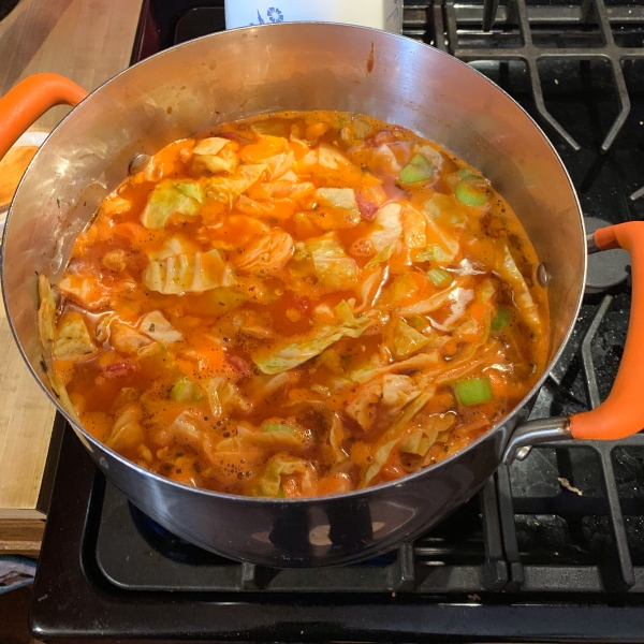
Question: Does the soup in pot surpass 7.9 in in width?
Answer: Yes.

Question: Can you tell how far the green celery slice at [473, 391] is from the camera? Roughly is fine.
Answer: Roughly 18 in from the viewpoint.

